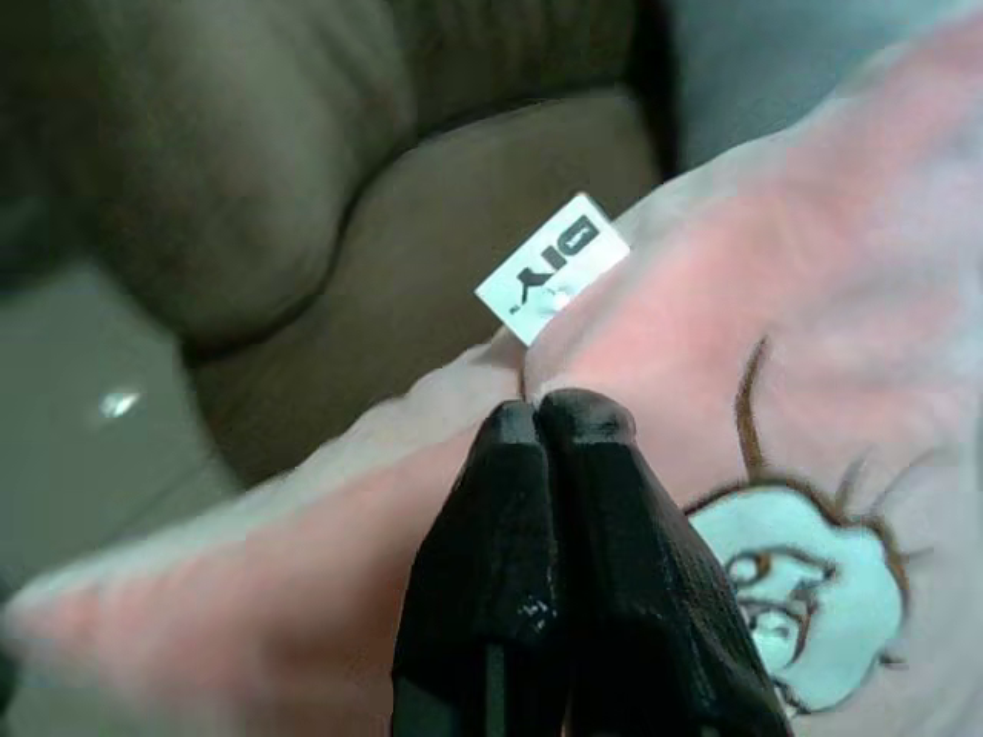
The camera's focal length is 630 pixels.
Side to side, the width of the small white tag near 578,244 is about 1.9 centimeters.
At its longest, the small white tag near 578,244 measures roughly 3.5 centimeters.
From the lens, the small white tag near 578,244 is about 15.0 centimeters away.
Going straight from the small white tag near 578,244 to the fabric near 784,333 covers 5.0 centimeters.
